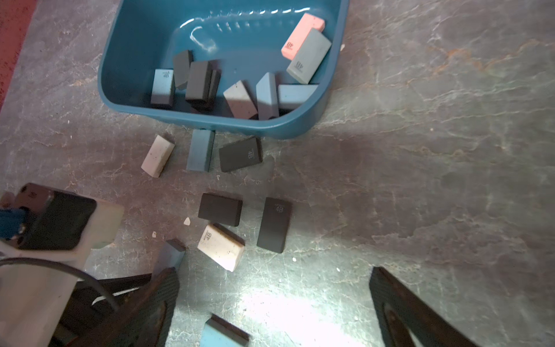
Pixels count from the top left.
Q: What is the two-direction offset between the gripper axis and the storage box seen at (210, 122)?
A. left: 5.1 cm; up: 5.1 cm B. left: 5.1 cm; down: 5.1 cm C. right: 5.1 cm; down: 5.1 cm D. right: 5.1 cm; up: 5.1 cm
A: A
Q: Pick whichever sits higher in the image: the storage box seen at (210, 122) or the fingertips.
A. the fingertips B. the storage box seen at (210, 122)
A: B
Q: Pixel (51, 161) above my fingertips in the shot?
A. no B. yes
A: B
